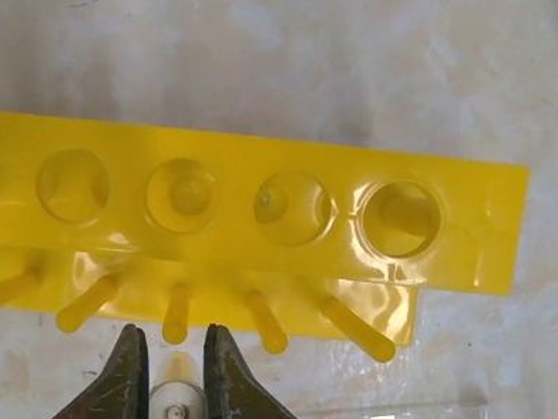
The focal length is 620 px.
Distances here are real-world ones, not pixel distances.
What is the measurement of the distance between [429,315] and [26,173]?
0.609 feet

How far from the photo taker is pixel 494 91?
28.0cm

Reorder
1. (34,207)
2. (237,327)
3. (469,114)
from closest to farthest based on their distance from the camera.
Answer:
(34,207), (237,327), (469,114)

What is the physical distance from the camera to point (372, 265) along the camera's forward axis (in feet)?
0.60

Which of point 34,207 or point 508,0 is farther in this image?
point 508,0

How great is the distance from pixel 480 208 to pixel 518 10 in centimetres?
13.4

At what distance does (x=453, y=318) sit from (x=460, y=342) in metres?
0.01

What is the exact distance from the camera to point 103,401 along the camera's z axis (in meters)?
0.09

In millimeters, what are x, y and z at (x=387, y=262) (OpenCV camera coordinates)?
(31, 16, 183)

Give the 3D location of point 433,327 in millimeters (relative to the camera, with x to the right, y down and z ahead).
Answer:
(68, 53, 281)

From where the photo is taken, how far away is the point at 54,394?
26.2 cm

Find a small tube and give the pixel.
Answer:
(178, 408)

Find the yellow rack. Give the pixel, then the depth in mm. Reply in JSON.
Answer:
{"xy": [451, 215], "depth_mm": 184}

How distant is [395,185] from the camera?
0.18 metres

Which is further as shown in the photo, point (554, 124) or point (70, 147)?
point (554, 124)

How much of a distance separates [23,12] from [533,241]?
24.2 cm

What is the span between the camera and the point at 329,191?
0.18m

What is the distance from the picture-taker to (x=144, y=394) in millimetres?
96

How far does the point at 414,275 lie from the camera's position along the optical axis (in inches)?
7.25
